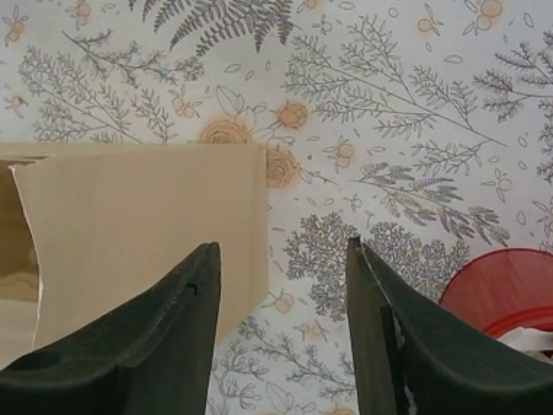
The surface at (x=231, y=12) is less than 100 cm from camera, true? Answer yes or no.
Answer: Yes.
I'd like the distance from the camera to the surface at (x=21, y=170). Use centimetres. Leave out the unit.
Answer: 15.0
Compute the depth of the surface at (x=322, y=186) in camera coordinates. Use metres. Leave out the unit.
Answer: 0.399
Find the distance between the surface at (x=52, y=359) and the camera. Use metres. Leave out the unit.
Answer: 0.076
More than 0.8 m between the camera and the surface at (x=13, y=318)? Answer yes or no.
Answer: No.
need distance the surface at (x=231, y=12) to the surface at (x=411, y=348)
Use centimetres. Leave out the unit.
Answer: 35.9
